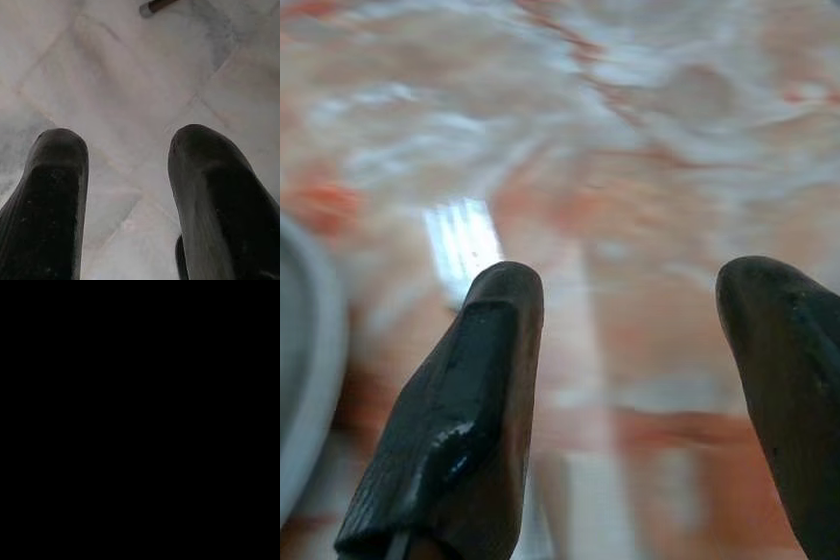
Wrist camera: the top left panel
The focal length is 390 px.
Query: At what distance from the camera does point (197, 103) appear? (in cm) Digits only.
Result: 71.3
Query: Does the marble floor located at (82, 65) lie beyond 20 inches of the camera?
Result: yep
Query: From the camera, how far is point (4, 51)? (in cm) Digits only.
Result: 76.9
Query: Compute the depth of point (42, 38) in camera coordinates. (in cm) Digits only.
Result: 76.5
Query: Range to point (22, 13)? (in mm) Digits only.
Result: 779
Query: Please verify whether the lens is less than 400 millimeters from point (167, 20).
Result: nope
